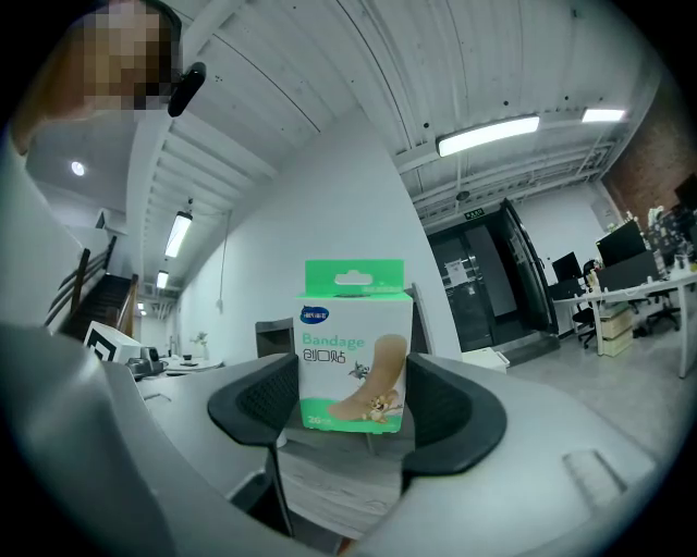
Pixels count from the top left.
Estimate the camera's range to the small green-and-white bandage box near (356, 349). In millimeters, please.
82

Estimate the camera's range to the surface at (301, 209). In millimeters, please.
1009

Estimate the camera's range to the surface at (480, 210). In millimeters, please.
2015

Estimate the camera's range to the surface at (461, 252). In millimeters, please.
2759

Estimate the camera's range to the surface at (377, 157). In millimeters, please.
803

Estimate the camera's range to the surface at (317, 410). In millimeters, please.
82

